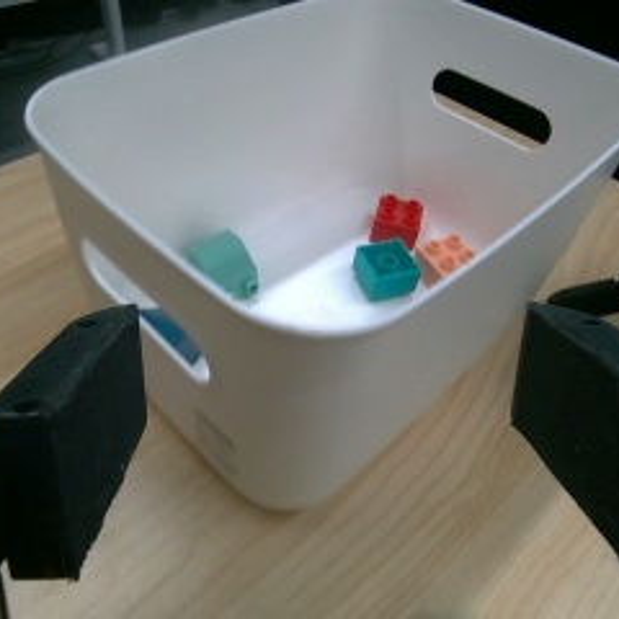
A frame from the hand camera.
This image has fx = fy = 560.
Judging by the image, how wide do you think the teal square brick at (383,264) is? Maybe 3.7 cm.
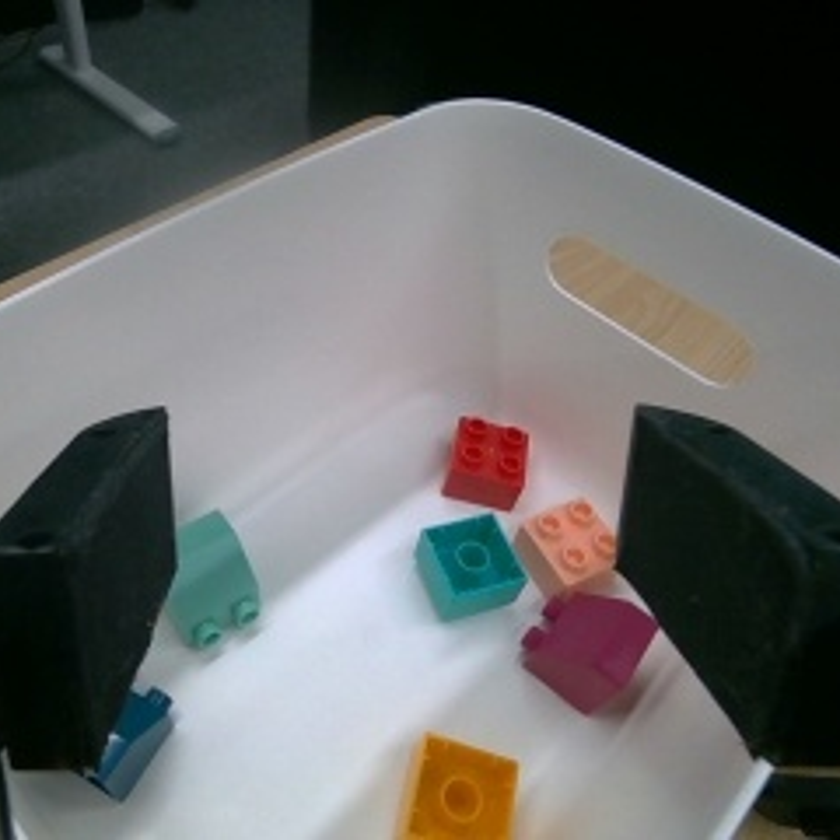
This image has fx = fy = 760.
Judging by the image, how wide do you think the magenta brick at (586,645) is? Maybe 3.7 cm.
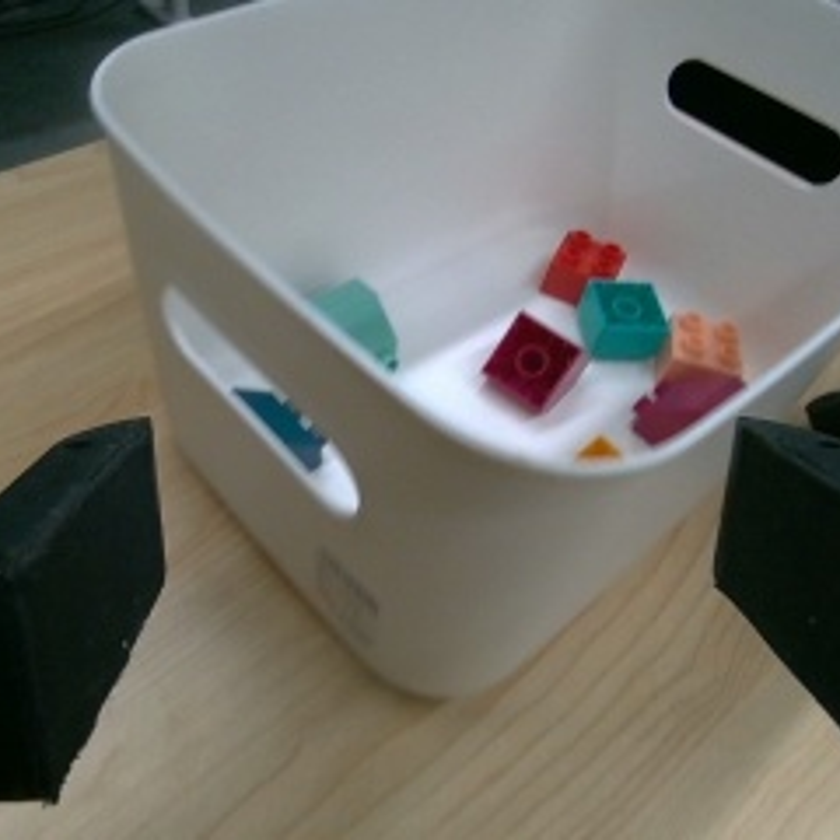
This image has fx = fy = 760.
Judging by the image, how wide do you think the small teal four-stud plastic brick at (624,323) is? Maybe 3.8 cm.
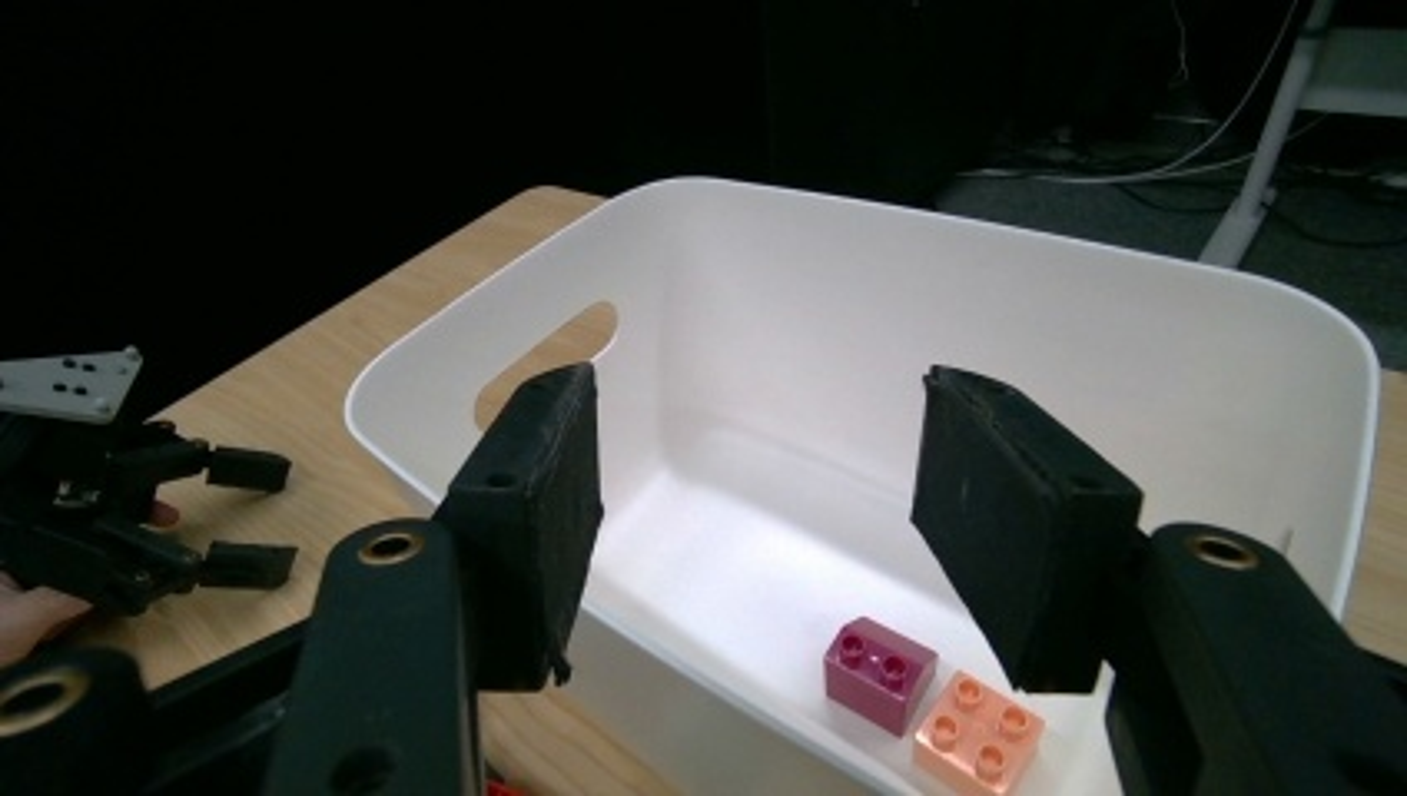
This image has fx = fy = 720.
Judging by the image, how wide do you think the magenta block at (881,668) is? Maybe 3.4 cm.
